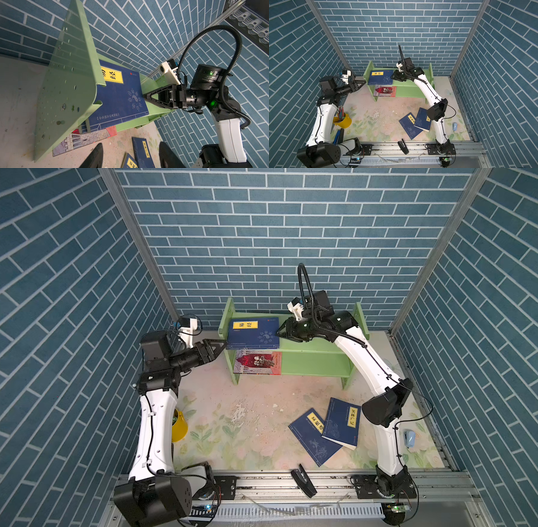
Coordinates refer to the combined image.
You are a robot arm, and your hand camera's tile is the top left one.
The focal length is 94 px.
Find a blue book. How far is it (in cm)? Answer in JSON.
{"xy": [119, 98], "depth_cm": 21.0}
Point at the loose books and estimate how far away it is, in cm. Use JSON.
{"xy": [143, 153], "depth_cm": 57.6}
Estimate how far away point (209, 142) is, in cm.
70.1
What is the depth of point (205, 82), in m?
0.250
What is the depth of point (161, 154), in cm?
8.5
